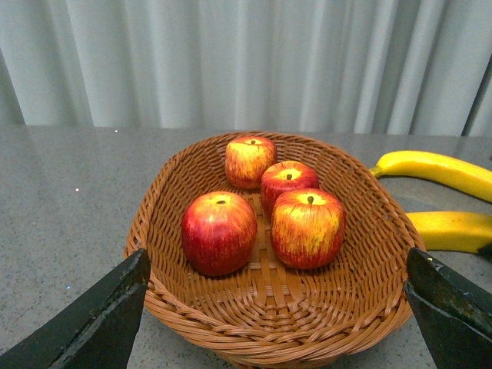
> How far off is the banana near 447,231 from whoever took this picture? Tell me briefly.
Maybe 324 mm.
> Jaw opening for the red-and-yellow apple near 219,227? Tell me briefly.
65 mm, roughly.
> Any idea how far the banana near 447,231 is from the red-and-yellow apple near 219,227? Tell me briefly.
I'd say 247 mm.
